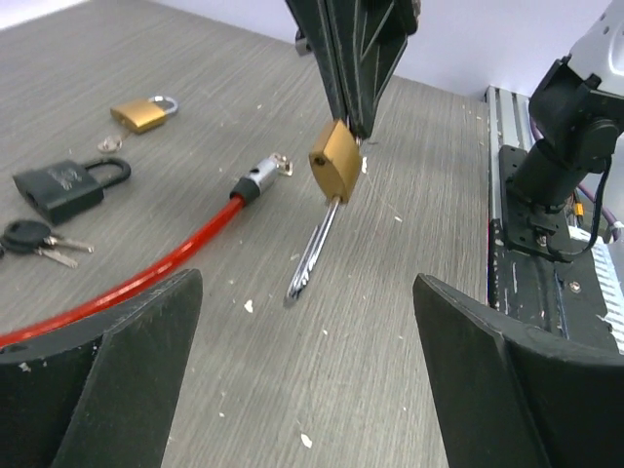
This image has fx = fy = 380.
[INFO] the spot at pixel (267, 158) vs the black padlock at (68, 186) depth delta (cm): 7.9
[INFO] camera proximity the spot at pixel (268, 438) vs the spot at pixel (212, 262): spot at pixel (268, 438)
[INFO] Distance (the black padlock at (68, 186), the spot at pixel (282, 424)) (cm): 26.1
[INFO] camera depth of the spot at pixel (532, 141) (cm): 56.4
